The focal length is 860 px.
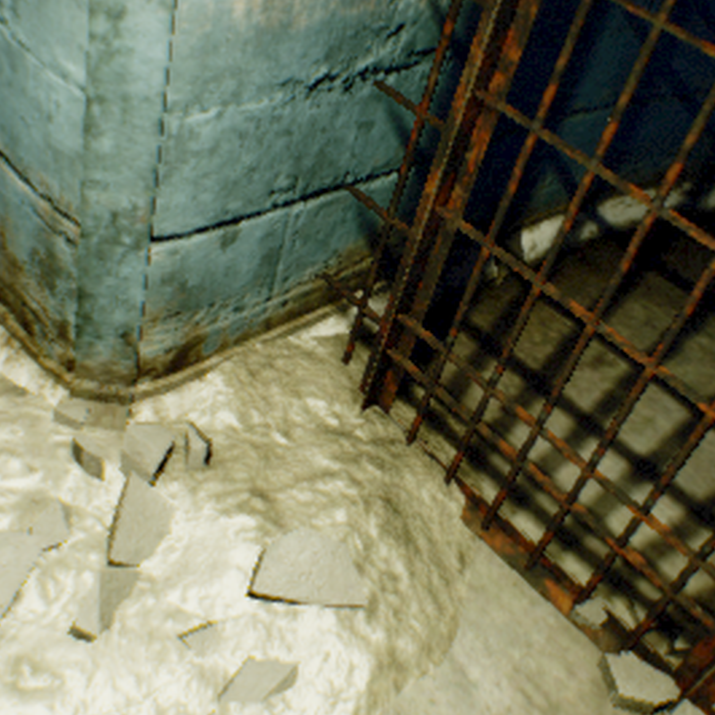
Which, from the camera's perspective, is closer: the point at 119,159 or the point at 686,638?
the point at 119,159

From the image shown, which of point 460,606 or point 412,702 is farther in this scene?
point 460,606

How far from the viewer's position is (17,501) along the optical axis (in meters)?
1.91

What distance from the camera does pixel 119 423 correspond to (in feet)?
7.02

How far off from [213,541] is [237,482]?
0.18 metres

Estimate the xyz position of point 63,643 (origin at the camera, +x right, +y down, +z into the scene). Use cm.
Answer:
(-58, 57, 181)

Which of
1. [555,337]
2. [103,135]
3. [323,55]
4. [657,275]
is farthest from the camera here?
[657,275]

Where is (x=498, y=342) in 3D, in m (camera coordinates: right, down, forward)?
(0.49, -0.06, 2.91)

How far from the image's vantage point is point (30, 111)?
180cm

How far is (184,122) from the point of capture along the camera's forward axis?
1.72 meters

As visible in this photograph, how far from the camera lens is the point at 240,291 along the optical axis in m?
2.21

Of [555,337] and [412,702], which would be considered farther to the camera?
[555,337]

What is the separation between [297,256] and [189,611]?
0.92 metres

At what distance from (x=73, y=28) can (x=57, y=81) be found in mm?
132

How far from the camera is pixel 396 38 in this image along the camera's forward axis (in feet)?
6.55

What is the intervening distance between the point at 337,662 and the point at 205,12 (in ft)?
4.42

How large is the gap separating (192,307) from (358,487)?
1.98 feet

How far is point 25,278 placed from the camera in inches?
83.5

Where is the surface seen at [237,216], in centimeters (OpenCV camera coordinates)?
(-27, -33, 201)

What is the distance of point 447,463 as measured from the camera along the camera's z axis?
2.35 m

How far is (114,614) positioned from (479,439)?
1153 millimetres

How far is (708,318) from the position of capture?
131 inches

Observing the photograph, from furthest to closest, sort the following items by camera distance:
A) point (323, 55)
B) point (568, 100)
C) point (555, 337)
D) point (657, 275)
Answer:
point (657, 275) > point (555, 337) > point (568, 100) > point (323, 55)
